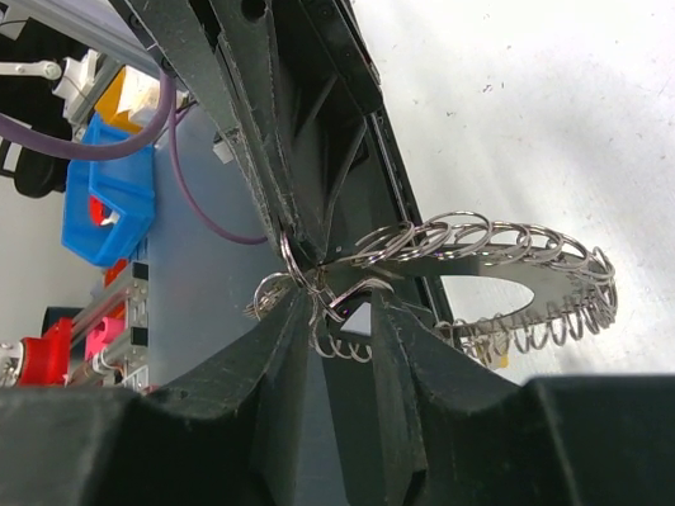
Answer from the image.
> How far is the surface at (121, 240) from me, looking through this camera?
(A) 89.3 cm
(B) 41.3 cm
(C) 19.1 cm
A
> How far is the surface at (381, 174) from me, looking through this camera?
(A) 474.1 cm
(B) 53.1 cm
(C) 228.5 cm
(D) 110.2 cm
B
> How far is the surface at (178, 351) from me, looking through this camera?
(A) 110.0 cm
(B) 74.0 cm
B
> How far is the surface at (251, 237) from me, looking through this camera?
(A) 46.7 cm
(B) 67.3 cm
B
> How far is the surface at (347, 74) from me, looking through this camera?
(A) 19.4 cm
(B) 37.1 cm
A
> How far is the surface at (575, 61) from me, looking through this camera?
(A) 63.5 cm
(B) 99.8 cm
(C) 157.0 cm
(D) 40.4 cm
D
